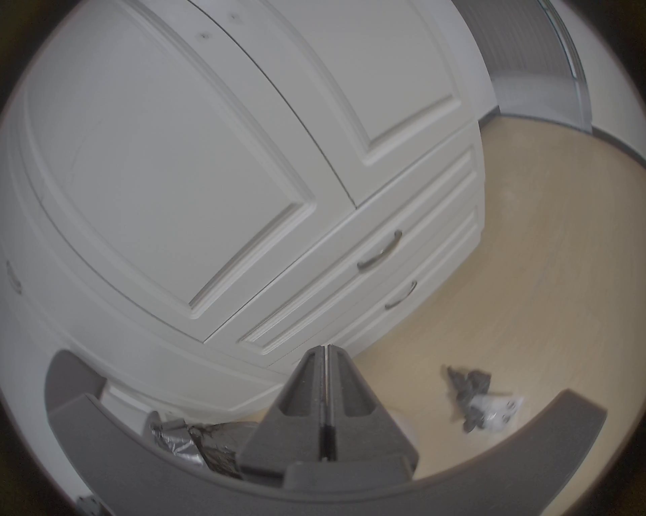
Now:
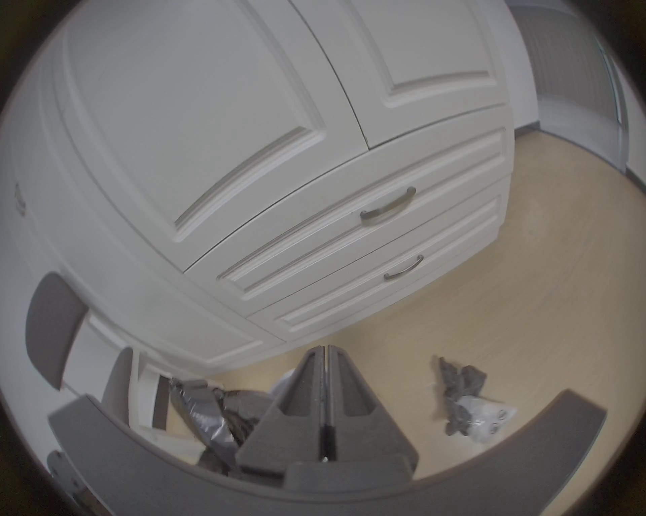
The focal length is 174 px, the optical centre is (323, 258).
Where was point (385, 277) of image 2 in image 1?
[386, 307]
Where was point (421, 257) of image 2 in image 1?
[415, 282]
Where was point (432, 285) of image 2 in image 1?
[430, 299]
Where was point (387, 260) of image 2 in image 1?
[386, 293]
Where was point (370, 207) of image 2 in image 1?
[365, 257]
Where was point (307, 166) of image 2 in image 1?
[304, 237]
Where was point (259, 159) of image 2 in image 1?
[260, 238]
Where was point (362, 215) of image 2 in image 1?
[359, 265]
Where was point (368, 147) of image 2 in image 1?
[356, 206]
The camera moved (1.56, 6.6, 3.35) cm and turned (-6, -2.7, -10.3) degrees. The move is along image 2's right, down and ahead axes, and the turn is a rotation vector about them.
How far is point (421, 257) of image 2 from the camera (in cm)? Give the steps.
Match in image 1: (415, 282)
Lens distortion: too large to triangulate
Depth by eye ≈ 38.2 cm
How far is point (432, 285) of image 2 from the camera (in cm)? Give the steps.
Match in image 1: (430, 299)
Lens distortion: too large to triangulate
Depth by eye ≈ 49.0 cm
